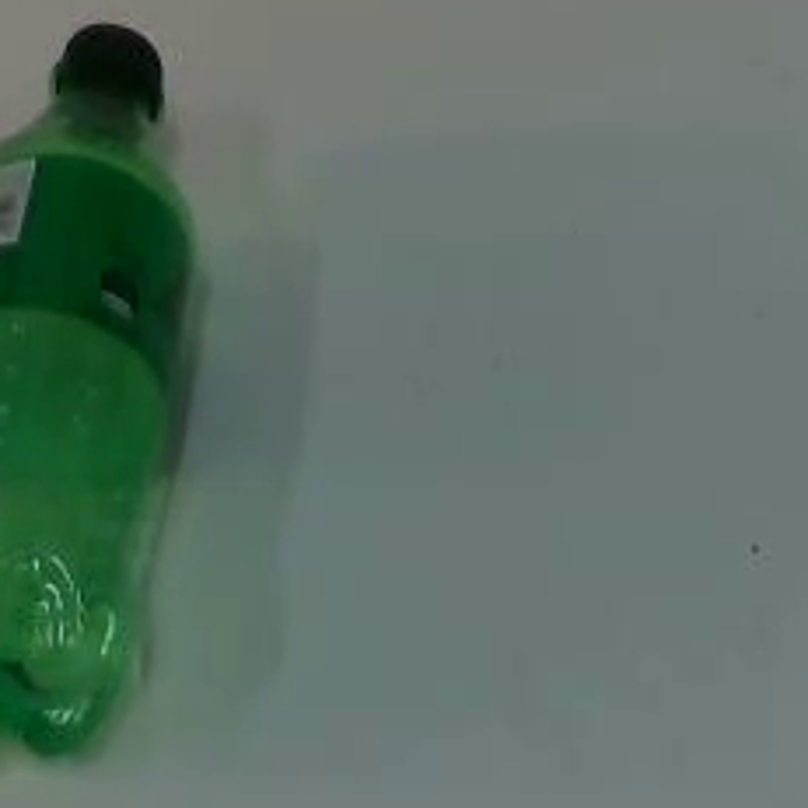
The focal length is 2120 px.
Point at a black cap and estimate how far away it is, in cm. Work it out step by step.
Position in the image: (110, 64)
Edges: (63, 52), (164, 79)
Apparent span = √((164 − 63)² + (79 − 52)²) = 105 px
Actual span ≈ 2.8 cm
Depth = focal length × actual span / apparent span = 2120 × 2.8 / 105 = 56.5 cm
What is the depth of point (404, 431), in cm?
56.0
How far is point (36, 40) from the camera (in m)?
0.681
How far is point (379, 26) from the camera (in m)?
0.679
